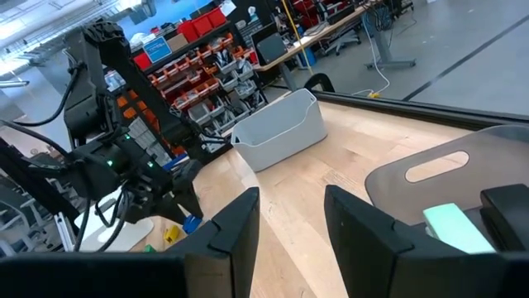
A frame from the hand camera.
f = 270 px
(1) What's the forward offset of the white bin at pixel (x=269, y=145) from the fingertips along the tool axis, in mm?
Solution: 411 millimetres.
(2) lateral offset of the white bin from the gripper fingers, in mm?
Solution: Left: 5 millimetres.
